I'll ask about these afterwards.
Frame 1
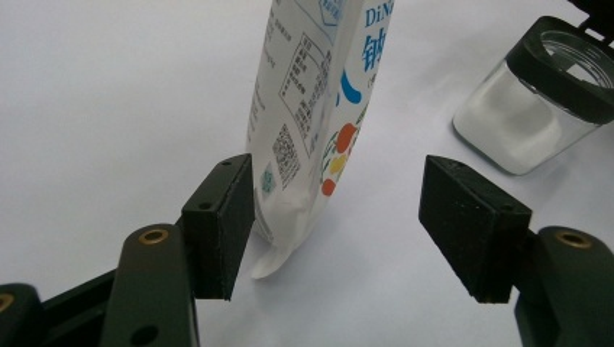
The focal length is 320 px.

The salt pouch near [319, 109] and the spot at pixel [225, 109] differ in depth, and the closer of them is the salt pouch near [319, 109].
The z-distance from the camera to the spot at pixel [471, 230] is 8 centimeters.
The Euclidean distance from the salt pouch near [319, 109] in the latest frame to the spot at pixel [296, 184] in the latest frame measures 3 centimeters.
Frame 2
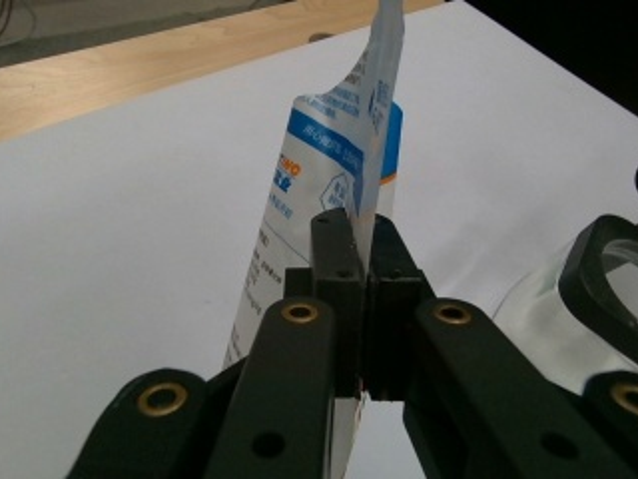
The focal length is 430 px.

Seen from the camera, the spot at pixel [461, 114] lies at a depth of 41 centimeters.
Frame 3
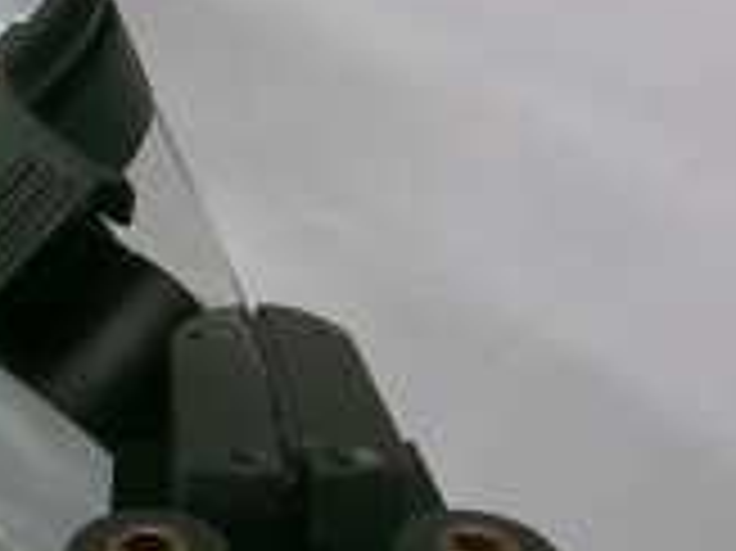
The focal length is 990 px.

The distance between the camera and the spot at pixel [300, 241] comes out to 20 centimeters.
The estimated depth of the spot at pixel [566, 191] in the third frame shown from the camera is 19 centimeters.
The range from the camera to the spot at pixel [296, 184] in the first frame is 11 centimeters.
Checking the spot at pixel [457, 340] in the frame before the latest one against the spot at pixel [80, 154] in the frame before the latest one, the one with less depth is the spot at pixel [457, 340] in the frame before the latest one.
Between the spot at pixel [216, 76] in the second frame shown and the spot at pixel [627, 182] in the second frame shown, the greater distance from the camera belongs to the spot at pixel [627, 182] in the second frame shown.
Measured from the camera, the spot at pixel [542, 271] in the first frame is 6 centimeters away.
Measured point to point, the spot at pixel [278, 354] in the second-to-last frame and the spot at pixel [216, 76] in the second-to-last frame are 33 centimeters apart.
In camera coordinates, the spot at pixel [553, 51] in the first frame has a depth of 22 centimeters.
